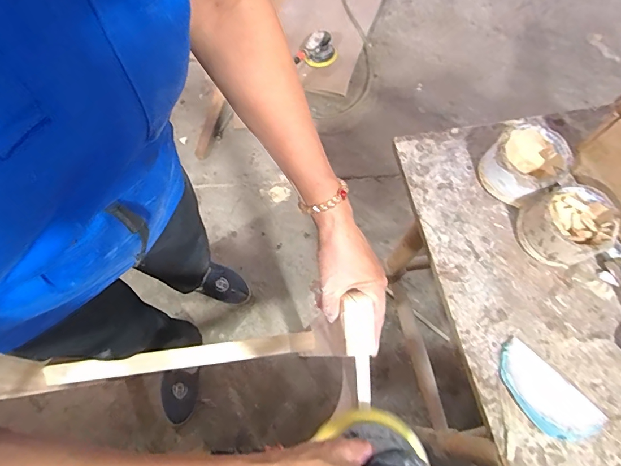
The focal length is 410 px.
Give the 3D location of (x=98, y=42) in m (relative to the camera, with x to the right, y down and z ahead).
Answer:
(-0.090, -0.081, 0.166)

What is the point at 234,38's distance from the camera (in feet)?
1.014

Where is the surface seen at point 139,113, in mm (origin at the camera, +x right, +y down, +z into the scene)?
(-87, -60, 201)

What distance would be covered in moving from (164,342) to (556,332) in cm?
61.8

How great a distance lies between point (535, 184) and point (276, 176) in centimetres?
86.6

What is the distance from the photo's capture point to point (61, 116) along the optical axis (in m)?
0.171

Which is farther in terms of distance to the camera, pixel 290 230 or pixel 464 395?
pixel 290 230

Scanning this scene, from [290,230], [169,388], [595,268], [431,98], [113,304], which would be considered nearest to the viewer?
[595,268]

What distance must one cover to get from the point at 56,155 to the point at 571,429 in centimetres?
52.8

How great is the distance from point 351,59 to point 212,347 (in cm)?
117.2

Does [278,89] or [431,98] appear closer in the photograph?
[278,89]

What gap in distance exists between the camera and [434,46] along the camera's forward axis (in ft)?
5.009

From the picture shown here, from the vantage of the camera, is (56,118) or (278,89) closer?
(56,118)

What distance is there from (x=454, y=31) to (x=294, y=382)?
4.418 feet

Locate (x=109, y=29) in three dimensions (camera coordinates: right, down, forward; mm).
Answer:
(-86, -87, 167)

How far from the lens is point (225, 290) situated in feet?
3.575

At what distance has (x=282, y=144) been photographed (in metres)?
0.353

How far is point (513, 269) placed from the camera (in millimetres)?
516

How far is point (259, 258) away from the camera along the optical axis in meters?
1.176

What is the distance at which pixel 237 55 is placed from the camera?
31.6cm

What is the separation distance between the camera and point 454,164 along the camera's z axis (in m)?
0.563

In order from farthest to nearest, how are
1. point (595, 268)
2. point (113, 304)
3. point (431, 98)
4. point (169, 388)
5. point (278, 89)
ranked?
point (431, 98) → point (169, 388) → point (113, 304) → point (595, 268) → point (278, 89)

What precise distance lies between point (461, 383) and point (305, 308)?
1.401ft
